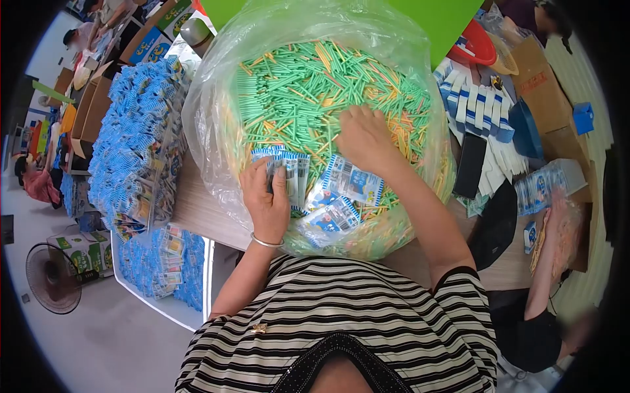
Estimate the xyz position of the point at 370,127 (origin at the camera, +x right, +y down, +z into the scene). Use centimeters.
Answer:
(9.5, -10.8, 29.9)

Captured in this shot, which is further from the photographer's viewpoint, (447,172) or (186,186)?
(186,186)

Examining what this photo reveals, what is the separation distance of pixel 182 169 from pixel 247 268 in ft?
1.12

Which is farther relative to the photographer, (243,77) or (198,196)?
(198,196)

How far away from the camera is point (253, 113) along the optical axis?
33.4cm

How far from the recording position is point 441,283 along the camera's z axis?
241 mm

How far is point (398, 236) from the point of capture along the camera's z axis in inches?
13.94

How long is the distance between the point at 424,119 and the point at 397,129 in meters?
0.07

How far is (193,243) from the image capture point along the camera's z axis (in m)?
0.61

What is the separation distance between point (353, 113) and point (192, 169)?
420mm

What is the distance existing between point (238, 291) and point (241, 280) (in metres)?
0.02

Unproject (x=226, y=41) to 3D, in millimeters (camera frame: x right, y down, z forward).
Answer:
(-130, -237, 221)

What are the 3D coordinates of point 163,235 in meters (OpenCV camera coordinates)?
(-0.506, 0.136, 0.546)

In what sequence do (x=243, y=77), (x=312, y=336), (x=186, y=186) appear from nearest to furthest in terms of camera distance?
1. (x=312, y=336)
2. (x=243, y=77)
3. (x=186, y=186)

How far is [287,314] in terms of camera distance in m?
0.21

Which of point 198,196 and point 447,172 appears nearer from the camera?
point 447,172

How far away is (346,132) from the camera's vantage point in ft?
1.04

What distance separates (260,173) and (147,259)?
64.0cm

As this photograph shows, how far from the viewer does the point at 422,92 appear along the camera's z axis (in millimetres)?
336

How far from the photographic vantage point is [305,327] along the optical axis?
0.19 meters

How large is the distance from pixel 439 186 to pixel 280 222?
1.038ft

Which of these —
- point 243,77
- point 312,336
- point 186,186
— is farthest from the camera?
point 186,186

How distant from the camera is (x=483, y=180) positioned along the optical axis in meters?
0.38
